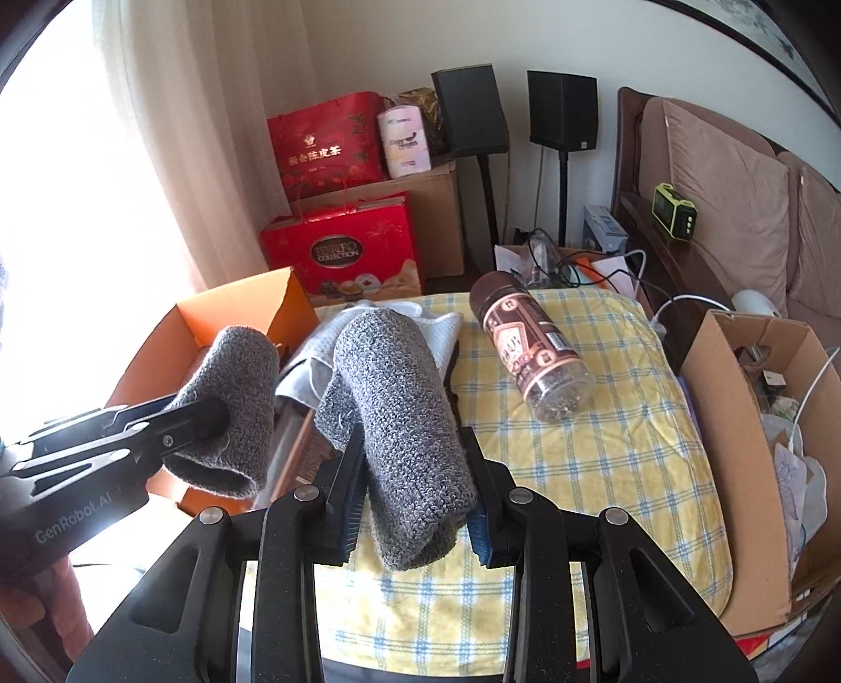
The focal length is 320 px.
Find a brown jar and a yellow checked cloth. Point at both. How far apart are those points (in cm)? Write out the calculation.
Brown jar: at (531, 347), depth ~ 25.3 cm
Yellow checked cloth: at (605, 473), depth ~ 21.5 cm
Difference in the image plane ~ 11.9 cm
Depth difference = 25.3 - 21.5 = 3.8 cm
Total distance = sqrt(difference in the image plane**2 + depth difference**2) = sqrt(11.9**2 + 3.8**2) = 12.5 cm
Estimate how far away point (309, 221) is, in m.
0.584
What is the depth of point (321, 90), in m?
0.681
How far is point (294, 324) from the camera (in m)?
0.331
